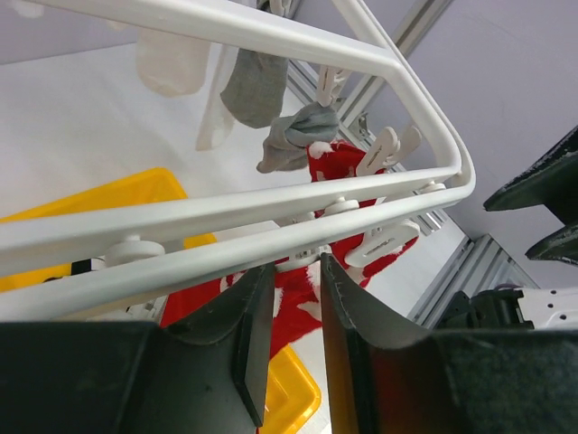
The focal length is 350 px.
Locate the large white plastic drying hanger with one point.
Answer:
(271, 36)

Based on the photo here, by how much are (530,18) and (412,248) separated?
0.439 metres

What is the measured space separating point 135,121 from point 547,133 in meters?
0.728

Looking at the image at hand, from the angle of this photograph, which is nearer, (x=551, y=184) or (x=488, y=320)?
(x=551, y=184)

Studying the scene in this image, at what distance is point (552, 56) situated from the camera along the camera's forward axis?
0.585m

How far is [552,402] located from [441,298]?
698mm

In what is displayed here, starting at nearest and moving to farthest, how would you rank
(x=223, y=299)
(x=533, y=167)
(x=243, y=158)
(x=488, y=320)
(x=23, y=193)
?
(x=223, y=299) < (x=533, y=167) < (x=23, y=193) < (x=488, y=320) < (x=243, y=158)

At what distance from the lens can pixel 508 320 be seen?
507mm

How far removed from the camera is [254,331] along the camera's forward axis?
2.95 inches

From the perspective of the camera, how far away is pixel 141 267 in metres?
0.083

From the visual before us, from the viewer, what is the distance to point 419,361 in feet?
0.108

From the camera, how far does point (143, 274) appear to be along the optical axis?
0.082m

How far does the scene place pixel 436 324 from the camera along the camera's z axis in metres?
0.625

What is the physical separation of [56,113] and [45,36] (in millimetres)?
127

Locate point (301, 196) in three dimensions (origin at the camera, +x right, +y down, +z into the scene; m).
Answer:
(0.002, -0.007, 0.116)

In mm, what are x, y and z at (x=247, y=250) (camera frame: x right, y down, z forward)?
(-13, 9, 99)

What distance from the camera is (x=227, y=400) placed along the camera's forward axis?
0.205 ft

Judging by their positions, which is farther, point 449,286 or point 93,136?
point 449,286
